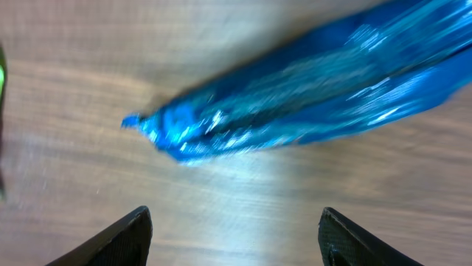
Input: Along the gripper's pointing direction, would the long blue packet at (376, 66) lie beyond a 3 cm advance?
Output: Yes.
Input: Tell me the up/down offset of the long blue packet relative to the end effector's line of sight in the wrist image. Give it in cm. Positive means up.
Output: +4.9
Input: If the gripper were to line up with the long blue packet, would it shift left or right?
Output: right
